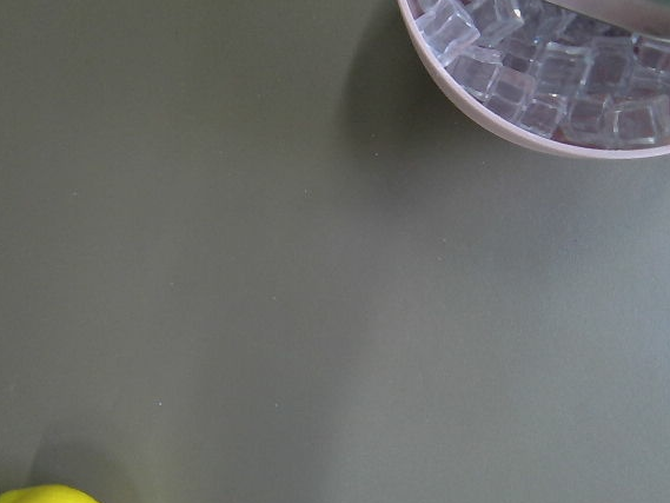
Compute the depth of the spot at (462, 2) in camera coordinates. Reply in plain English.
The spot at (462, 2) lies at roughly 27.4 cm from the camera.
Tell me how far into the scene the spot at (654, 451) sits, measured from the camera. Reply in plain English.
The depth of the spot at (654, 451) is 31.6 cm.
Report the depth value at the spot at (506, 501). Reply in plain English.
The depth of the spot at (506, 501) is 32.0 cm.
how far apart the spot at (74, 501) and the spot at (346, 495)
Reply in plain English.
The actual distance between the spot at (74, 501) and the spot at (346, 495) is close to 15.2 cm.
